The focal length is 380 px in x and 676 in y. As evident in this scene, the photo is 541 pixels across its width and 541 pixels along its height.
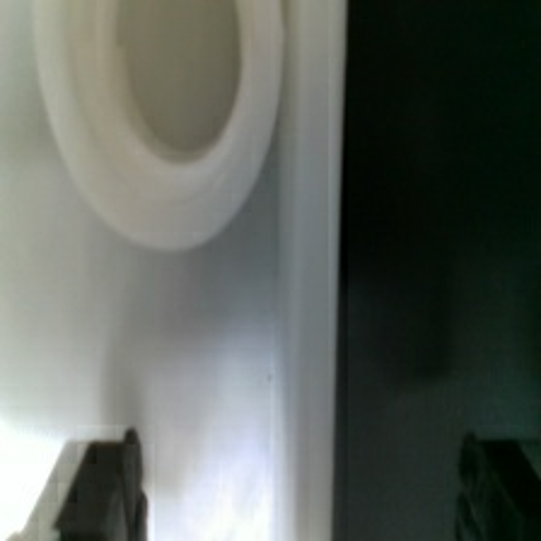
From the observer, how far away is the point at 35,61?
0.08 meters

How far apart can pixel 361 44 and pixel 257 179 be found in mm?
28

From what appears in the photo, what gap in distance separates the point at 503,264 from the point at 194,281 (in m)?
0.08

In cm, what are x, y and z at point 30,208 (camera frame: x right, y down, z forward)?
(-5.2, -0.7, 8.2)

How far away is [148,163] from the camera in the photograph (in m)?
0.08

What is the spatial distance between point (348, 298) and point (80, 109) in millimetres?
64

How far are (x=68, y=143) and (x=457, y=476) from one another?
10.6 centimetres

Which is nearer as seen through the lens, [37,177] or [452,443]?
[37,177]

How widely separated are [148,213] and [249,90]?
0.03 meters

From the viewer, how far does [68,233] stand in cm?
8.3

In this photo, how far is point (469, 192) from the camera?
9.2cm

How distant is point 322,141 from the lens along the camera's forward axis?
84 mm

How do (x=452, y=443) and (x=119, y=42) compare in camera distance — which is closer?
(x=119, y=42)

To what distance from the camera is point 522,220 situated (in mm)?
95

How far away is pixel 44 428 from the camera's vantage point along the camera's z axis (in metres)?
0.09

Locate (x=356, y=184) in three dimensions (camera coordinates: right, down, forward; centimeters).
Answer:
(1.9, -1.1, 8.9)

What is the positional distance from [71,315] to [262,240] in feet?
0.14

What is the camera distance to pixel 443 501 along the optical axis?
0.10 metres

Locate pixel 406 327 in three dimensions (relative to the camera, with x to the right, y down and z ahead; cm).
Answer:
(3.3, 0.9, 9.6)

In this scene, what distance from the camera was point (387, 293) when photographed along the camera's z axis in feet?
0.31

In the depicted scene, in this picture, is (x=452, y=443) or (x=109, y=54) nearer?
(x=109, y=54)
